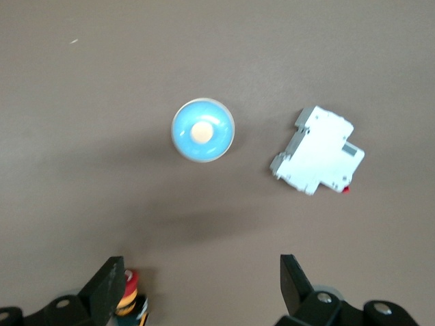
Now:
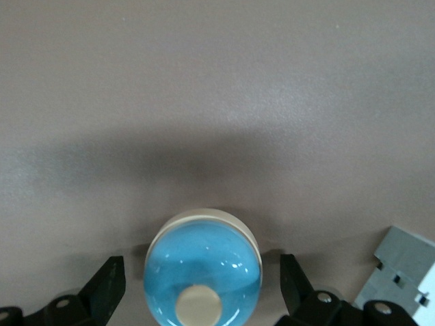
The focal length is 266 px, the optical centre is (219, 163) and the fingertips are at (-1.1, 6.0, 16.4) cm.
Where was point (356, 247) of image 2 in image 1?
[284, 121]
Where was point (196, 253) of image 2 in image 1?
[200, 110]
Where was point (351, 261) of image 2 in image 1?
[281, 129]
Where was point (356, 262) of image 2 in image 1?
[284, 129]
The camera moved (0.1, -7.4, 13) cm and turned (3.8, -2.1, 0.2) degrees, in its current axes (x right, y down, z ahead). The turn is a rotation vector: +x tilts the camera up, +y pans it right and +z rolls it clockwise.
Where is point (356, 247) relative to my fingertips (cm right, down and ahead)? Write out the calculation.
Match in image 1: (284, 121)
Lens distortion: small
With the camera's turn undone = (284, 121) rotated by (-3.8, 2.1, -0.2) degrees = (294, 138)
Parallax in y = 138 - 247 = -109 px
Pixels from centre = 138 - 163 = -25 px
Depth = (focal length * move down - pixels from centre * move ahead) / parallax = (266 * (-7.4) - (-25) * 13) / (-109) = (-1968.4 - (-325)) / (-109) = -1643.4 / (-109) = 15.1 cm
Right of the camera = (x - centre x) * depth / focal length = (356 - 219) * 15.1 / 266 = 7.8 cm
Down from the camera = (y - centre y) * depth / focal length = (247 - 163) * 15.1 / 266 = 4.8 cm
From the fingertips = (right, down, depth) - fingertips = (7.8, 4.8, 15.1) - (-1.1, 6.0, 16.4) = (8.9, -1.2, -1.3) cm
Between the fingers? no
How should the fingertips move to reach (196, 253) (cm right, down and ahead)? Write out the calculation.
Match in image 1: (200, 110)
Lens distortion: small
With the camera's turn undone = (200, 110) rotated by (-3.8, 2.1, -0.2) degrees = (210, 128)
Parallax in y = 128 - 253 = -125 px
Pixels from centre = 128 - 163 = -35 px
Depth = (focal length * move down - pixels from centre * move ahead) / parallax = (266 * (-7.4) - (-35) * 13) / (-125) = (-1968.4 - (-455)) / (-125) = -1513.4 / (-125) = 12.1 cm
Right of the camera = (x - centre x) * depth / focal length = (196 - 219) * 12.1 / 266 = -1.0 cm
Down from the camera = (y - centre y) * depth / focal length = (253 - 163) * 12.1 / 266 = 4.1 cm
From the fingertips = (right, down, depth) - fingertips = (-1.0, 4.1, 12.1) - (-1.1, 6.0, 16.4) = (0.1, -1.9, -4.3) cm
Between the fingers? no
